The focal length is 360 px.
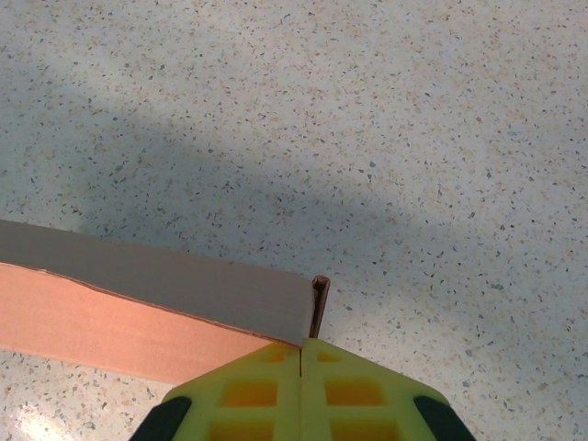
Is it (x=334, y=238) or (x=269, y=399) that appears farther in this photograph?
(x=334, y=238)

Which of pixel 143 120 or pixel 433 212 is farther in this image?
pixel 143 120

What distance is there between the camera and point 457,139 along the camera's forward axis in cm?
24.7

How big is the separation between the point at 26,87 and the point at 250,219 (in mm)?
196

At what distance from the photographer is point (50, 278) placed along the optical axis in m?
0.10

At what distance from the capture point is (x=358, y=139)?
9.73 inches

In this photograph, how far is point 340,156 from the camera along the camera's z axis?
0.24 meters

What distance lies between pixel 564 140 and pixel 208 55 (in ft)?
0.86

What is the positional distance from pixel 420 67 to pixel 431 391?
25.5 centimetres

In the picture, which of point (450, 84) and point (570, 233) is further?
point (450, 84)

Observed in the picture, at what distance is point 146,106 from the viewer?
256mm

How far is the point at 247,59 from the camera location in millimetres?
266

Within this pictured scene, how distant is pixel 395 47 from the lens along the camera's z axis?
0.27 meters

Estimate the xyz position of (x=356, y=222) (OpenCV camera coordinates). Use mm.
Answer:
(39, -1, 231)

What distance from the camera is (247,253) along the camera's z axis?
8.90 inches

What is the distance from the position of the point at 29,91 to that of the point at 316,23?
0.22m

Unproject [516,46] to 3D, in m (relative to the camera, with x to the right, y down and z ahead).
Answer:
(0.167, -0.134, 0.268)
